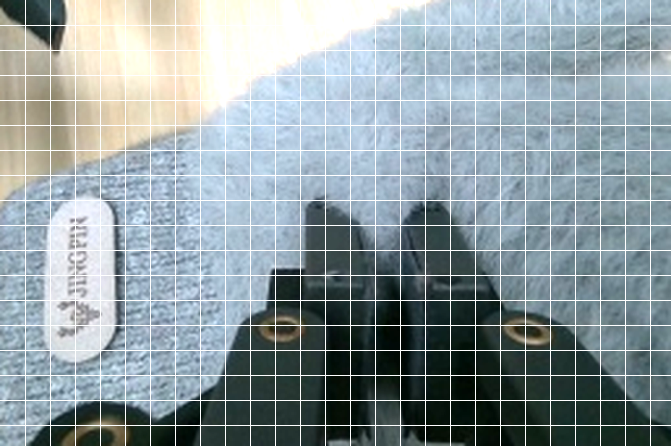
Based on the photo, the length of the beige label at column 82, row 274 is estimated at 6.4 cm.
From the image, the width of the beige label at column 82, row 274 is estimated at 2.8 cm.
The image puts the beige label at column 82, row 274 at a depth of 21.8 cm.
